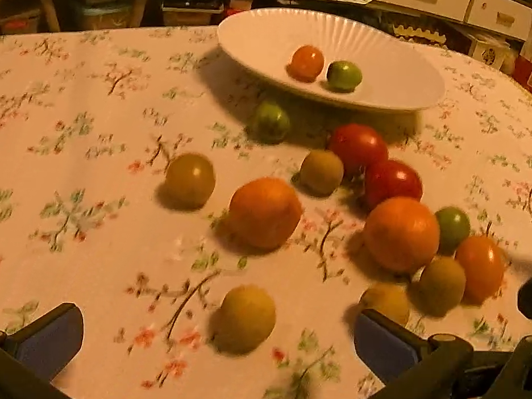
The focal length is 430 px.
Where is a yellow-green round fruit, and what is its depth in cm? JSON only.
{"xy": [246, 317], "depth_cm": 17.0}
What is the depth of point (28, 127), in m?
0.277
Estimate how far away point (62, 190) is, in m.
0.237
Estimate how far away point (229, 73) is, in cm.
36.2
